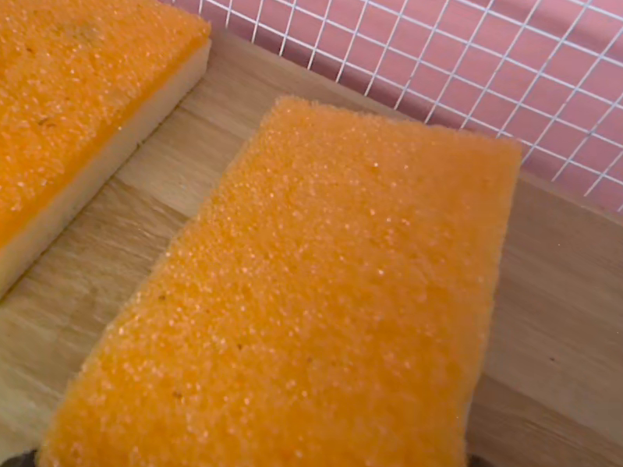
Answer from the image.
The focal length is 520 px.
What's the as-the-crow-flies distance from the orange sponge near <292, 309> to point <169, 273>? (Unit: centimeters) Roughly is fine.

about 3 centimeters

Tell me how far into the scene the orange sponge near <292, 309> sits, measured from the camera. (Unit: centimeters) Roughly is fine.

about 11 centimeters

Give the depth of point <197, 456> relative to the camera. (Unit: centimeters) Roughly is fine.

about 9 centimeters

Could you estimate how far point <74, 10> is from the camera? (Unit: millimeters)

about 157 millimeters

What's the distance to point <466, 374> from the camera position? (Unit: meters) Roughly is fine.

about 0.11 meters

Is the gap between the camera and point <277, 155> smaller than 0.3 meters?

yes

